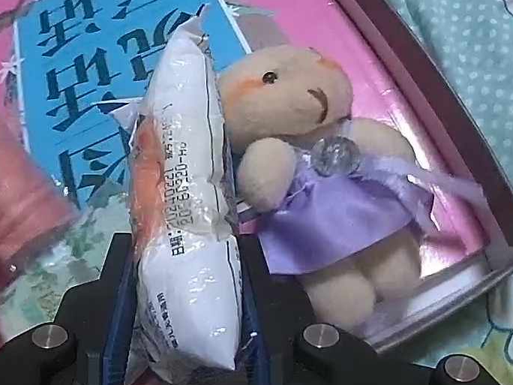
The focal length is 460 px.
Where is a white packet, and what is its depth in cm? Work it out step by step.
Position in the image: (187, 200)
Endpoints: (129, 200), (230, 192)
Size in the image = √((230 − 129)² + (200 − 192)²) = 101 px
Real size ≈ 2.5 cm
Distance = focal length × real size ÷ size in the image = 460 × 2.5 ÷ 101 = 11.4 cm
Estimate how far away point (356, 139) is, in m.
0.138
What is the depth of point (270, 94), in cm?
14.4
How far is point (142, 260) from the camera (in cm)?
10.0
